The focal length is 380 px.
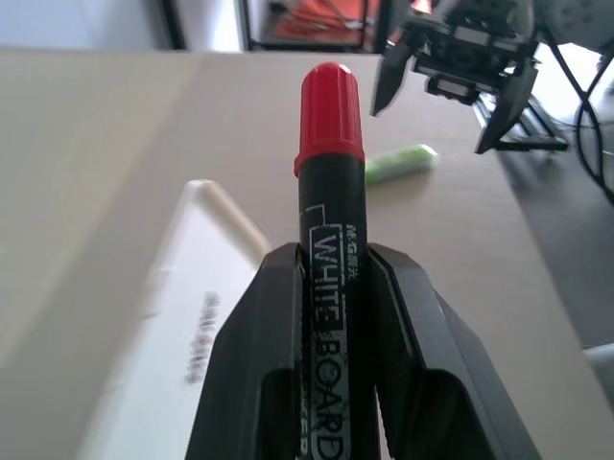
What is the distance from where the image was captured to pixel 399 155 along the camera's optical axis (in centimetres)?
39.6

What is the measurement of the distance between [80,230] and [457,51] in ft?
1.130

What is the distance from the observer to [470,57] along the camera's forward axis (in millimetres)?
241

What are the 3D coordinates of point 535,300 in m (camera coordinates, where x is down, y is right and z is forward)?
(0.052, 0.172, 0.282)

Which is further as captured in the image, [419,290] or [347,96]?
[347,96]

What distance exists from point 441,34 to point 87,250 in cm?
32.6

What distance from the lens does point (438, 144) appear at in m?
0.432

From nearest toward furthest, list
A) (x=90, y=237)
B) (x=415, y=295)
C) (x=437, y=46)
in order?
(x=415, y=295) < (x=437, y=46) < (x=90, y=237)

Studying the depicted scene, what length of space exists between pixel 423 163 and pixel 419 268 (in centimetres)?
34.6

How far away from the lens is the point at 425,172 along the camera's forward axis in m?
0.395

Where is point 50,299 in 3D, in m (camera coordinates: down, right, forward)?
(0.054, -0.201, 0.295)

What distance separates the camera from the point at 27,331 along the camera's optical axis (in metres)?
0.275

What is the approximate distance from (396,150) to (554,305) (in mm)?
221

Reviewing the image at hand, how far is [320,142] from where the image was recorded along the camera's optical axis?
3.82 inches

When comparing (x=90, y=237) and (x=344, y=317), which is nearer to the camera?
(x=344, y=317)

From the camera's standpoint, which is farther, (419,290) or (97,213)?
(97,213)

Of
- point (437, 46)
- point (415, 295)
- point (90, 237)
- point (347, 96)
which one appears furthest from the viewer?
point (90, 237)

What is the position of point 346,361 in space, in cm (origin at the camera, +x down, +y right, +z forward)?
(2.6, 0.8, 7.6)

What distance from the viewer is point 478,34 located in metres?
0.233

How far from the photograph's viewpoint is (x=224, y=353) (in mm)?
62

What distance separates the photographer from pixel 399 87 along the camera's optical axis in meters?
0.253

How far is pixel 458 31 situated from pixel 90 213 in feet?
1.142
